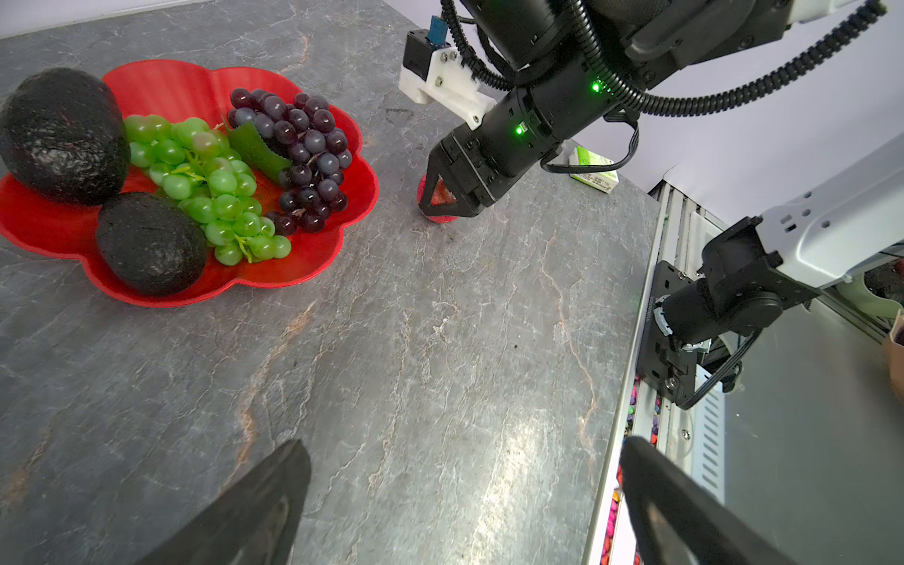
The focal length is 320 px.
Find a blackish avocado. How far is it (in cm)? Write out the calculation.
Pixel: (152, 244)
Opposite edges: (126, 283), (171, 207)
Apparent span = √((171 − 126)² + (283 − 207)²) = 88 px
Real span ≈ 5.3 cm
Distance from the camera = focal length × real span ÷ apparent span = 320 × 5.3 ÷ 88 = 19.3 cm
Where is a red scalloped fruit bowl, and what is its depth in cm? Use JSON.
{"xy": [174, 89], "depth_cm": 30.2}
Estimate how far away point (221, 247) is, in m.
0.251
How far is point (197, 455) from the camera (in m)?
0.211
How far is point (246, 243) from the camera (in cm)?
25.6
